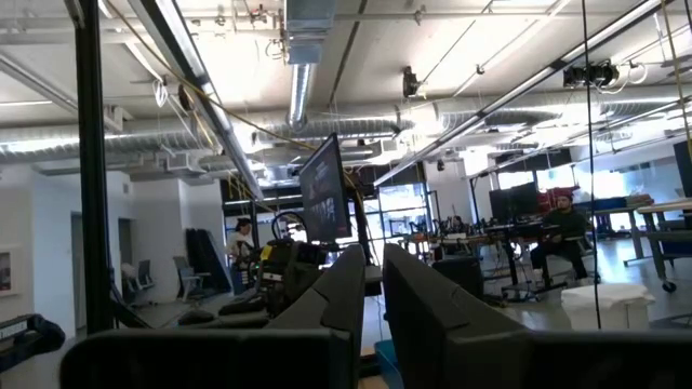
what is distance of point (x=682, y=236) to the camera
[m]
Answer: 3.09 m
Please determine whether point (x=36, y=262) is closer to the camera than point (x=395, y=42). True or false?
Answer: False
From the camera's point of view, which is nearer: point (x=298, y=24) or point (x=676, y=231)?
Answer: Point (x=298, y=24)
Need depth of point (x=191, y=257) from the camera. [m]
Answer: 5.34 m
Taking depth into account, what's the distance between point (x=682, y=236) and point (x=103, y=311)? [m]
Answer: 4.25 m
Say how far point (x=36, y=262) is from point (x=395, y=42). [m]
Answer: 5.04 m
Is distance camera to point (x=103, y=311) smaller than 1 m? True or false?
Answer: True
